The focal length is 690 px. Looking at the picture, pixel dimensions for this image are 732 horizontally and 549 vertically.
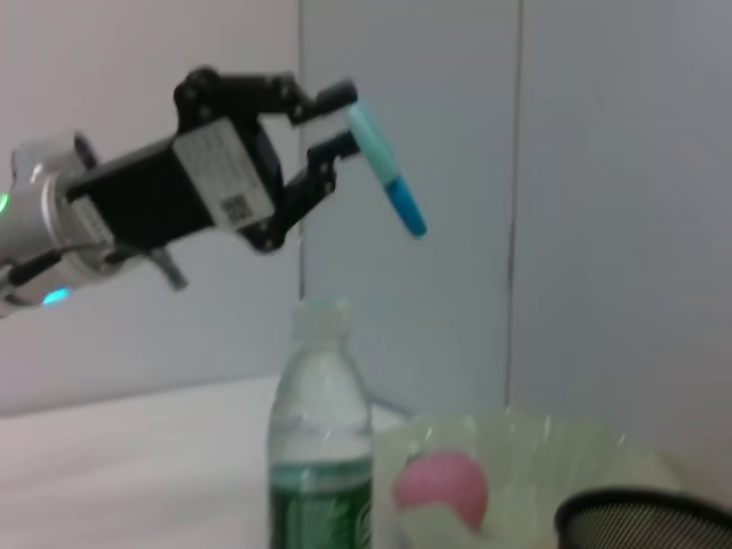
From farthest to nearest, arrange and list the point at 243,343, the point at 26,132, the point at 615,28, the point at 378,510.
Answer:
the point at 243,343
the point at 26,132
the point at 615,28
the point at 378,510

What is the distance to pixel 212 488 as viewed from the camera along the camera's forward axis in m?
0.567

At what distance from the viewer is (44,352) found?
30.44 inches

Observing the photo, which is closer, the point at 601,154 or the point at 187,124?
the point at 187,124

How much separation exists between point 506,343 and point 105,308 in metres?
0.465

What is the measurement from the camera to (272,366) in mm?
932

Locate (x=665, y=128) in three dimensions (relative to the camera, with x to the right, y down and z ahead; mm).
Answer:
(200, -102, 481)

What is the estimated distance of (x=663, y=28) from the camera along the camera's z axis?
476 millimetres

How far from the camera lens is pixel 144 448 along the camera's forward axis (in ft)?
2.162

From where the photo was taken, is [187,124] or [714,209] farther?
[714,209]

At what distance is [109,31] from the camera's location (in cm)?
76.7

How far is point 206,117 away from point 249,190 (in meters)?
0.041

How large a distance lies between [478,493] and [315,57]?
590mm

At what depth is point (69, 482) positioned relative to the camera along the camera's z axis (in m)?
0.582

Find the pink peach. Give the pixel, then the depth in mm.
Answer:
(445, 486), 457 mm

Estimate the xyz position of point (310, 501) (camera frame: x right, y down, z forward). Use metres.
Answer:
(-0.033, 0.119, 0.368)

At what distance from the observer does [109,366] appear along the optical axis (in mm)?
813

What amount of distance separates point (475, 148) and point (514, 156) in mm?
50
